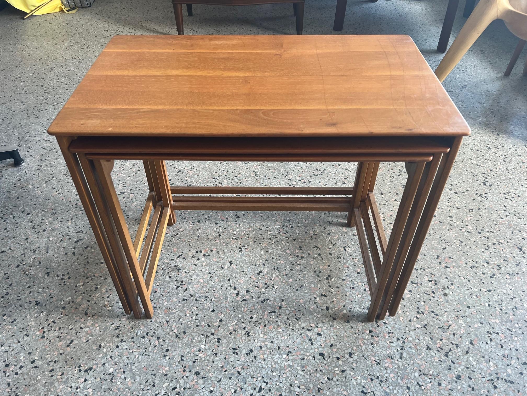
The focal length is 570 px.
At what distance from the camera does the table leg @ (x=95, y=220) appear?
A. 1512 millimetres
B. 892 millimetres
B
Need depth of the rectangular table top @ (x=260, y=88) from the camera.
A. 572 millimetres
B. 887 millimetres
B
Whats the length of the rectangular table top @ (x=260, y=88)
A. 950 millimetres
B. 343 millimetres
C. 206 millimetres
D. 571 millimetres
D
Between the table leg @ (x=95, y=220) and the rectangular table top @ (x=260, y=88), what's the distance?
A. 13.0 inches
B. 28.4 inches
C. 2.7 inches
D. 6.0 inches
A
